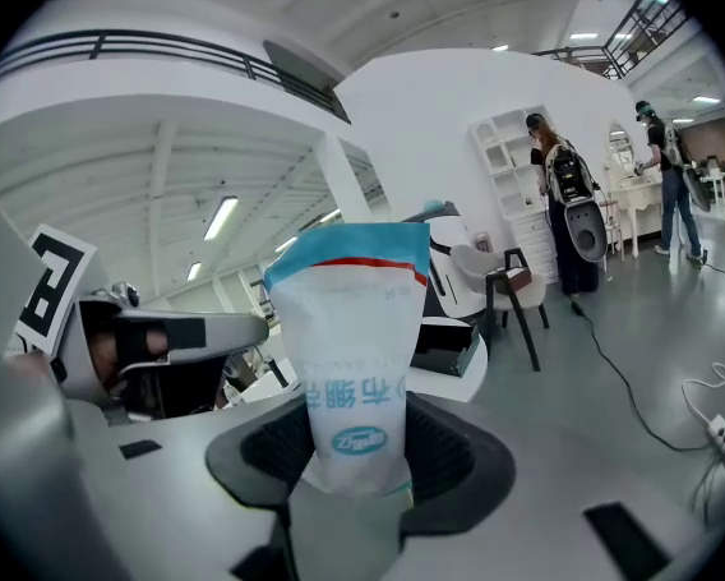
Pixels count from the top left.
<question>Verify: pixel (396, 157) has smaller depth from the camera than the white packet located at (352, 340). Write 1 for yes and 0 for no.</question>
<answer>0</answer>
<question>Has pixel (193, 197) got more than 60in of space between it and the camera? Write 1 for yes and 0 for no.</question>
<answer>1</answer>
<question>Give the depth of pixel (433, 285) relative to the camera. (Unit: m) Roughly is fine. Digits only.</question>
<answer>1.46</answer>
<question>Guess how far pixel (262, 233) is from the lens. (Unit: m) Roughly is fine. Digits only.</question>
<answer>5.16</answer>
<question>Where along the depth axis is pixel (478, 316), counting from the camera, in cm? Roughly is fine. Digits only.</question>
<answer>139</answer>
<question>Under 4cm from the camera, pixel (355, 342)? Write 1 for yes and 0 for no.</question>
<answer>0</answer>
